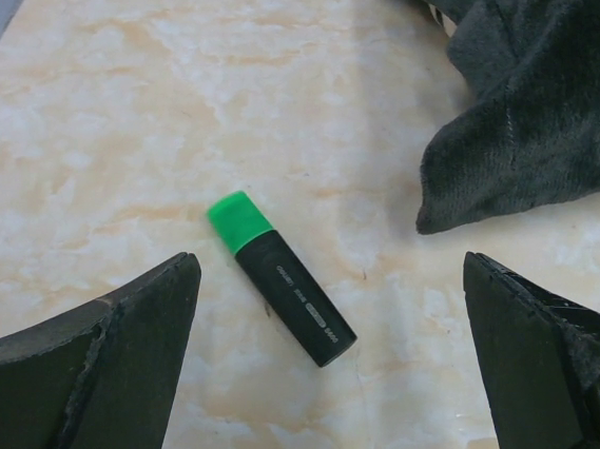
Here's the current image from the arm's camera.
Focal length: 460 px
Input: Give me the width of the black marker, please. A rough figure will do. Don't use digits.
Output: twenty-six millimetres
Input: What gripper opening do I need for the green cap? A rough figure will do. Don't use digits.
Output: twenty-five millimetres
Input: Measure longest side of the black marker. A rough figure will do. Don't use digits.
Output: one hundred five millimetres
